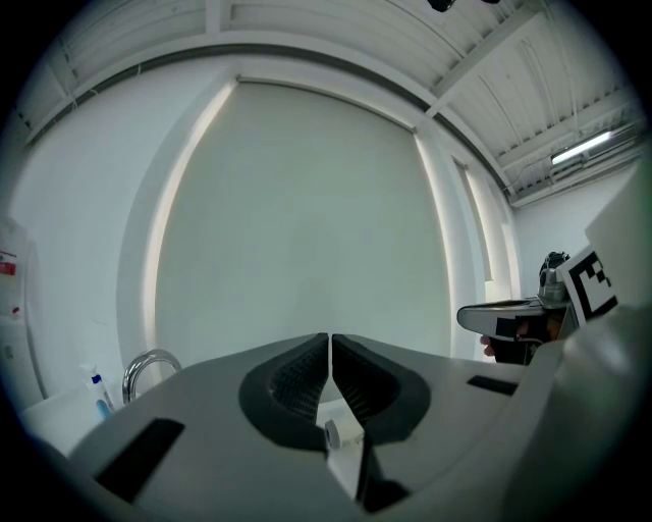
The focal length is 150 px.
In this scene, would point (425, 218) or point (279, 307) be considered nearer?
point (279, 307)

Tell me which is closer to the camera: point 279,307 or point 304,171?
point 279,307

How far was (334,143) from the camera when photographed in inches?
28.00

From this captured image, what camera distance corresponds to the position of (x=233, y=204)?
0.495 meters

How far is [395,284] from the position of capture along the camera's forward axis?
67.8 centimetres

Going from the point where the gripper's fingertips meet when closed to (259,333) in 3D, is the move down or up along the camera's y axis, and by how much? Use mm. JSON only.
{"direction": "down", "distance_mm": 192}

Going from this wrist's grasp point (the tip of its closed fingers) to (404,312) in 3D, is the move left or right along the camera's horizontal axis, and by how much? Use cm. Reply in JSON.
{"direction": "right", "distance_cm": 36.4}

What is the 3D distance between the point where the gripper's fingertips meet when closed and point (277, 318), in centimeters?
43.7

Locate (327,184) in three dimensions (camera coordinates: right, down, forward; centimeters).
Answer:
(0.0, -33.8, 64.5)

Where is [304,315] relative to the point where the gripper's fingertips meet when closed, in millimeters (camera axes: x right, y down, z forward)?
(-90, 142, 405)

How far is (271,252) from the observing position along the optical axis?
51.6 centimetres

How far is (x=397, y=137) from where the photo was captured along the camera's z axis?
96.3 centimetres

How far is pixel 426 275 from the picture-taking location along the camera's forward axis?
0.774 meters

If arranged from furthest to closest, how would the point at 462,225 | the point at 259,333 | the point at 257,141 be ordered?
the point at 462,225 → the point at 257,141 → the point at 259,333

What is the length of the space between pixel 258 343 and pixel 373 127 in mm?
1400

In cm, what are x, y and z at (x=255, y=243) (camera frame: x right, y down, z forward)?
(-25.0, -5.7, 50.1)

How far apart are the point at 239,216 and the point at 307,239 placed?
0.850 ft

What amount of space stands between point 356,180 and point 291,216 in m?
0.384

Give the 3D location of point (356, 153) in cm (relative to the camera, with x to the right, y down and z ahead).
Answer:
(15.8, -59.1, 74.9)

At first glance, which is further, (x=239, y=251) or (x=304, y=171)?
(x=304, y=171)

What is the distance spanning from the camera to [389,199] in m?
0.767

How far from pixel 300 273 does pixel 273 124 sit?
0.757 m

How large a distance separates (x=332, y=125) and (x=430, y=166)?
851mm

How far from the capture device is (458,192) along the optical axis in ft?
2.825

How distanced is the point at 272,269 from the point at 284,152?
1.736 ft

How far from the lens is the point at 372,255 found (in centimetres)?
65.8

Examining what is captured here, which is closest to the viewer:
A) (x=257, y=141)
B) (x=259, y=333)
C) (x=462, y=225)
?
(x=259, y=333)
